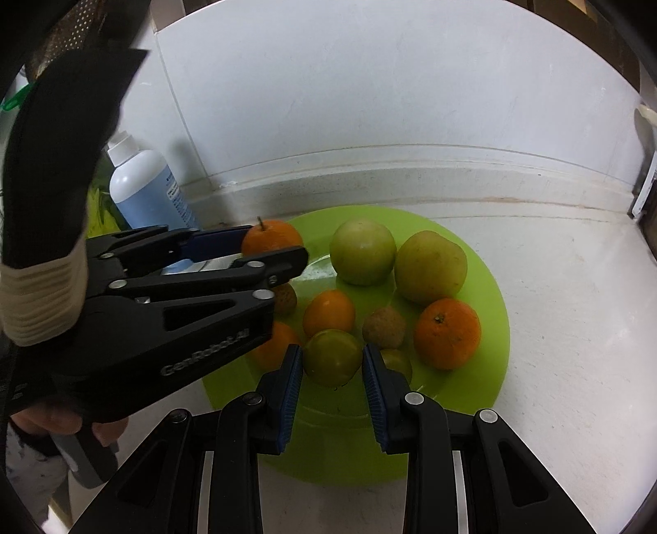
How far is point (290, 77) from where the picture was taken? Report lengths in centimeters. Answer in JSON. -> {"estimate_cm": 16.8}
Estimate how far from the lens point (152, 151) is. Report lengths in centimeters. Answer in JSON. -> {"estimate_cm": 15.6}
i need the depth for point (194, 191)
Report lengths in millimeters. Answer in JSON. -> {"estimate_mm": 253}
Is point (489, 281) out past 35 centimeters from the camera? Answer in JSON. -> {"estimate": false}
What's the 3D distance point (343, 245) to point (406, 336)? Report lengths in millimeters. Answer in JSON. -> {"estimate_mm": 76}
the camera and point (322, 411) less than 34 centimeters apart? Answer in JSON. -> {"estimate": true}
